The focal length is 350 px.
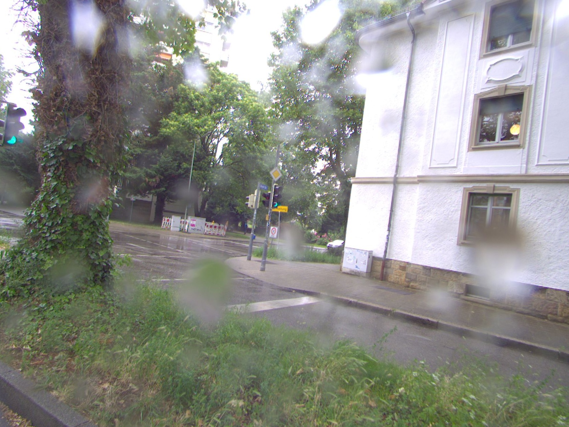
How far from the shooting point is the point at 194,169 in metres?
37.0

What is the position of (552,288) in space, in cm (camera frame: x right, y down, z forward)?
(728, 198, 987)

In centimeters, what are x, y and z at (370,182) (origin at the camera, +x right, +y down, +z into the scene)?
(347, -122, 1453)

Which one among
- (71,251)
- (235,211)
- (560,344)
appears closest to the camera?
(71,251)

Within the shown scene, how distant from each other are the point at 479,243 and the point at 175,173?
90.1ft

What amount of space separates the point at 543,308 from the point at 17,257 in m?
13.7

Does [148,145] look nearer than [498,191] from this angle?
No

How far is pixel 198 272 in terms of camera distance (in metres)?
10.5

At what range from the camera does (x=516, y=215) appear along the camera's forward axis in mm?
10702

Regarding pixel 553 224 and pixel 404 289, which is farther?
pixel 404 289

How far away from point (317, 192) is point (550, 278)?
1279 centimetres

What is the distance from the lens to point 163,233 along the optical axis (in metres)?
29.0

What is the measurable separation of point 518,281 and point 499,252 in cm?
94

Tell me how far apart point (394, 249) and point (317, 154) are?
10065mm

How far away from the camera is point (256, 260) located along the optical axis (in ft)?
54.4

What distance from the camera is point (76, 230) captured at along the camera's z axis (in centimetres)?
409

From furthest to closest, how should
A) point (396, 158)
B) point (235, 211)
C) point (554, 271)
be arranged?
point (235, 211) → point (396, 158) → point (554, 271)

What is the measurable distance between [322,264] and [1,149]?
13730 mm

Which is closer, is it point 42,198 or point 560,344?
point 560,344

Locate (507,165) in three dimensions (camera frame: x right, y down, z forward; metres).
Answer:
(6.71, -1.39, 10.97)

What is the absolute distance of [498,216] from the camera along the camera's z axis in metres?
11.6

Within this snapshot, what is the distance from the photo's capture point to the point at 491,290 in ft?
36.0

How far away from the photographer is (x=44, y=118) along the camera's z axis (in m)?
31.8
